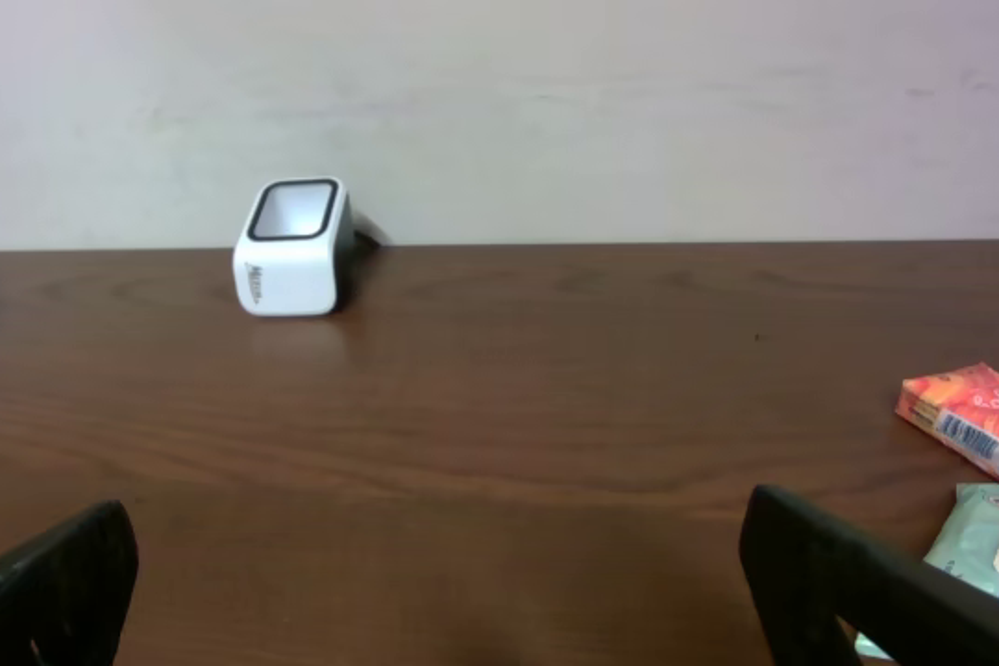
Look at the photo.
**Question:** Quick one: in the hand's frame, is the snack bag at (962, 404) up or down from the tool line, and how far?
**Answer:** Go 4.0 in down.

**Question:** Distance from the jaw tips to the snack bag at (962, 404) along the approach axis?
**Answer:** Around 8.4 in forward.

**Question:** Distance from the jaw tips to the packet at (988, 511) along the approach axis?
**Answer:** Around 5.7 in forward.

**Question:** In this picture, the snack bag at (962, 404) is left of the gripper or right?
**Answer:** I'd say right.

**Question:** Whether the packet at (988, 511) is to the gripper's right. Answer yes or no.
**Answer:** yes

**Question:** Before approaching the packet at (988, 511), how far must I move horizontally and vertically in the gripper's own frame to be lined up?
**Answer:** The gripper should go 10.1 in right and 4.6 in down.

